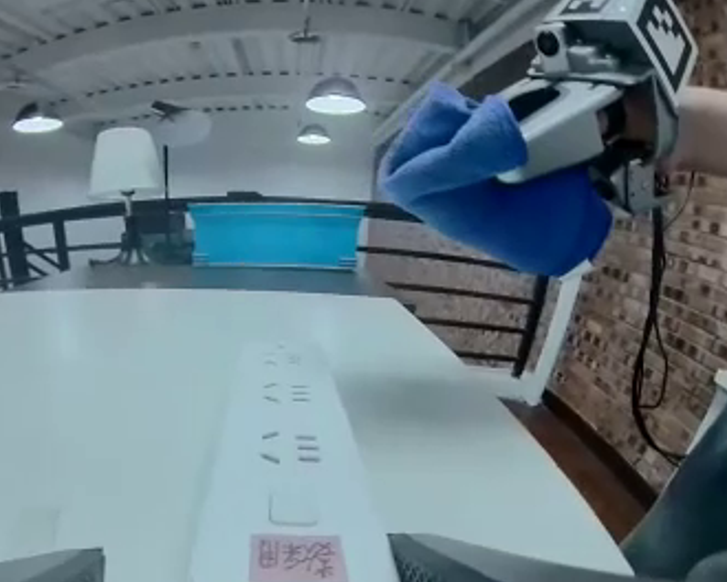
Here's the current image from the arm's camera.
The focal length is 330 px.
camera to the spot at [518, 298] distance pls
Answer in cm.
202.7 centimeters

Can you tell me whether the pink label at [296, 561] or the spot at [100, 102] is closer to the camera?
The pink label at [296, 561]

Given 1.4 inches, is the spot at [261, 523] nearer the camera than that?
No

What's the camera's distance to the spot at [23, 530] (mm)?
58 millimeters

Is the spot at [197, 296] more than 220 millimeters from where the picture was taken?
Yes

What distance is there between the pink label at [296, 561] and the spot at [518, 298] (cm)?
215.6 centimeters

